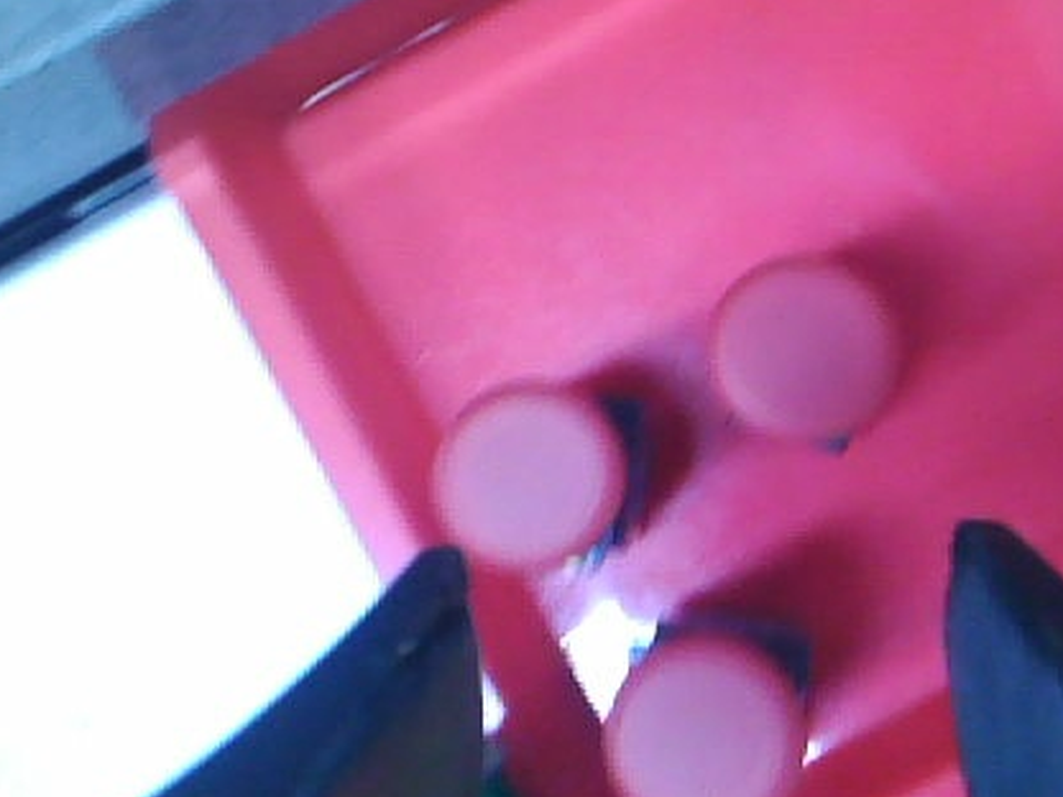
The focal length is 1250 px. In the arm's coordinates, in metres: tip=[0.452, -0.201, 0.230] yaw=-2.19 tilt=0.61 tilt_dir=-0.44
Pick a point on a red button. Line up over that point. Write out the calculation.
Red button: at (709, 726)
Going straight down, the gripper lands at: (819, 607)
Offset right in the image ~ -0.018 m
Offset up in the image ~ -0.020 m
Image right, in the arm's axes = (cos(yaw), sin(yaw)) = (cos(-2.19), sin(-2.19)) = (-0.580, -0.814)
Image up, in the arm's axes = (-sin(yaw), cos(yaw)) = (0.814, -0.580)
Move = offset right * image right + offset up * image up = -0.018 * (-0.580, -0.814) + (-0.020) * (0.814, -0.580) = (-0.006, 0.026) m
New position = tip + move = (0.452, -0.201) + (-0.006, 0.026) = (0.446, -0.175) m
Distance to move = sqrt((-0.006)**2 + 0.026**2) = 0.027 m
Lined up to begin with (within 0.02 m)? 0.027 >= 0.02, so no
